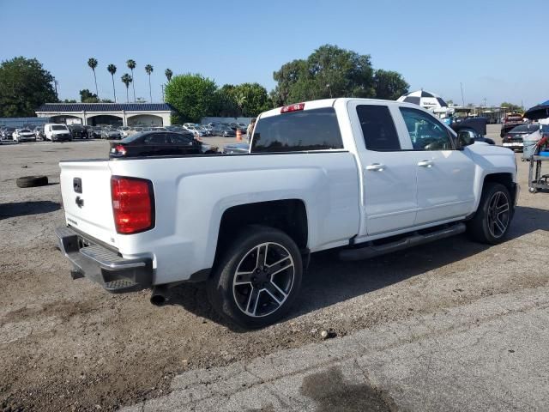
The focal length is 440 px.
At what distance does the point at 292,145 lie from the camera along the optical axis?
4926mm

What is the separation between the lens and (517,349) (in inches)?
127

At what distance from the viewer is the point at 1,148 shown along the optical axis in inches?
1320

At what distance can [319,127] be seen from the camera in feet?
15.1

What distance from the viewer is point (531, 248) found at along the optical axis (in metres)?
5.74

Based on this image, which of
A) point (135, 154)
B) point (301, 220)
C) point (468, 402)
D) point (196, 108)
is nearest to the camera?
point (468, 402)

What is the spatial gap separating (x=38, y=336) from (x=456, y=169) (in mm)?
4625

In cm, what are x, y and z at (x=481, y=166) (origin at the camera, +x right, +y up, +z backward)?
(262, 49, -555)

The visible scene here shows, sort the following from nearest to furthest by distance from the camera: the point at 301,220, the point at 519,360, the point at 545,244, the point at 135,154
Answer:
the point at 519,360, the point at 301,220, the point at 545,244, the point at 135,154

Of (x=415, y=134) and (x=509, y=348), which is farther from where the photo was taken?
(x=415, y=134)

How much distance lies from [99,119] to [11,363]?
81572mm

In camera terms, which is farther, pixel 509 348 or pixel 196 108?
pixel 196 108

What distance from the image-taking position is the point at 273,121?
5246 millimetres

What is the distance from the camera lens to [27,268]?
5.23m

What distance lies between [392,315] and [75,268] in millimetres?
2711

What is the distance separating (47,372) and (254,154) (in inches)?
86.8

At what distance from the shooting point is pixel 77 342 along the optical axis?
3.44 meters

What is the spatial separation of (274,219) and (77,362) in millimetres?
1922

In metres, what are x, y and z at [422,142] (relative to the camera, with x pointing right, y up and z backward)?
(1.69, 0.72, -5.02)

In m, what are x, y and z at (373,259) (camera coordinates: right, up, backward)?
(1.23, -0.67, -5.45)

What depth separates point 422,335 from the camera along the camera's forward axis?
3.46 meters

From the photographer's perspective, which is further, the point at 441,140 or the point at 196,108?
the point at 196,108

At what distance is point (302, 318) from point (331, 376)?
2.98ft
